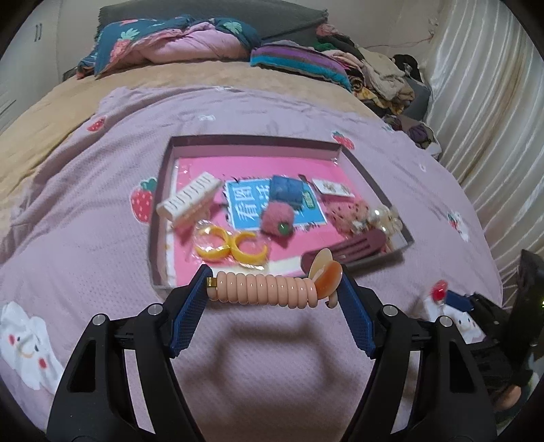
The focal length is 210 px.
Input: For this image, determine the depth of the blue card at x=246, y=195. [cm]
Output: 26.5 cm
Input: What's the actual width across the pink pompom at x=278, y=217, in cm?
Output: 3.4 cm
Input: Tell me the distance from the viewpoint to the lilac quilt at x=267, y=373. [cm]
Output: 14.1 cm
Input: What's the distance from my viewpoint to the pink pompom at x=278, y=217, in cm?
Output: 21.6 cm
